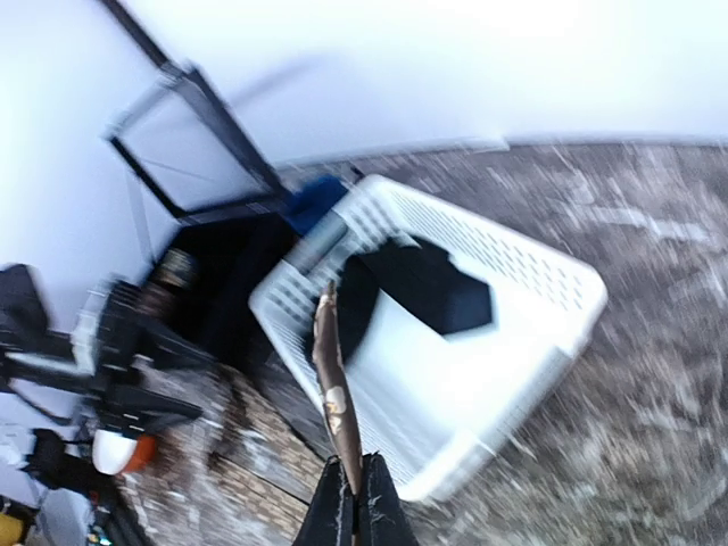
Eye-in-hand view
Question: Which of these two is further from the camera: the spot at (443, 196), the spot at (569, 36)?
(A) the spot at (443, 196) (B) the spot at (569, 36)
Answer: (A) the spot at (443, 196)

Question: What's the range from the camera to the spot at (594, 212)?
(A) 0.36 m (B) 0.22 m
Answer: (A) 0.36 m

Question: Is the spot at (539, 458) more remote from the camera than the spot at (138, 200)?
(A) No (B) Yes
Answer: (A) No

Question: Distance of the spot at (482, 112) from the lens?
(A) 0.52 m (B) 0.30 m
Answer: (A) 0.52 m

Question: Work out how far the spot at (328, 228) is from the camera's viewpoint.
(A) 0.10 m (B) 0.05 m (C) 0.44 m (D) 0.21 m
Answer: (C) 0.44 m

